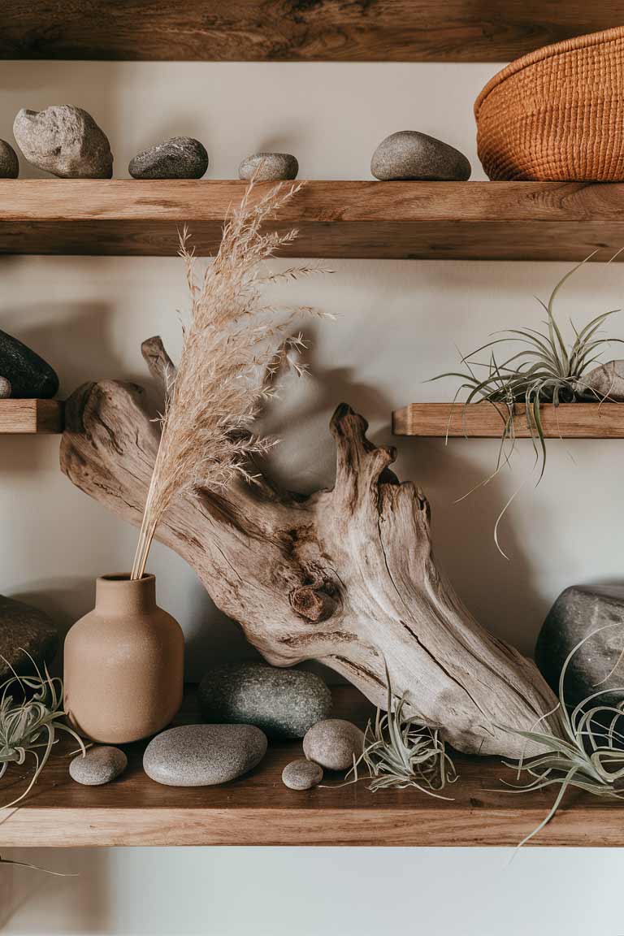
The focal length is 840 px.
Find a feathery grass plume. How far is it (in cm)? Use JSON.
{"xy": [223, 362], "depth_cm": 81.2}
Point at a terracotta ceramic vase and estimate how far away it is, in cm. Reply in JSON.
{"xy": [123, 663], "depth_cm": 83.5}
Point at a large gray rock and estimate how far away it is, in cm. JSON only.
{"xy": [265, 697], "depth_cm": 89.2}
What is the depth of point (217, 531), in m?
0.921
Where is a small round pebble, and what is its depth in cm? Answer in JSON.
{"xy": [334, 743], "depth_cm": 82.5}
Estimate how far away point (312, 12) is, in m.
0.960
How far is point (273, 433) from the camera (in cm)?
102.5
